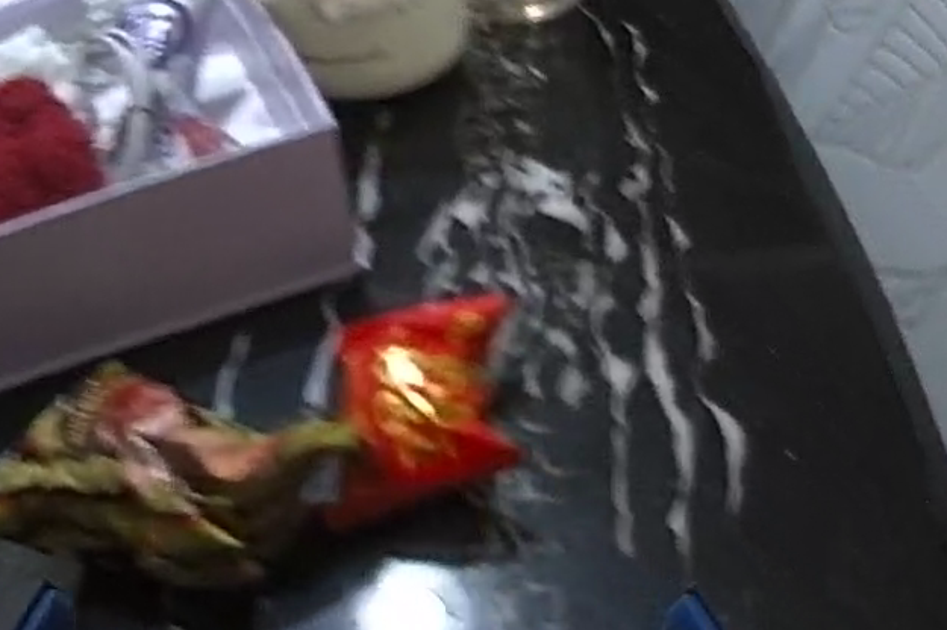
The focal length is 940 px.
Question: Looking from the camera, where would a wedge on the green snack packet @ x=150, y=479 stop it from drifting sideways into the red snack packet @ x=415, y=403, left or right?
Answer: right

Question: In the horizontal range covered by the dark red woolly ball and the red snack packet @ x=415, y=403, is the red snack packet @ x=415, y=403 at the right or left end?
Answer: right

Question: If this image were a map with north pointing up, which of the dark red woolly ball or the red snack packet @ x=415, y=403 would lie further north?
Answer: the dark red woolly ball

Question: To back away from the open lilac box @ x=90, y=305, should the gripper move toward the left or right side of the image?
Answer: right

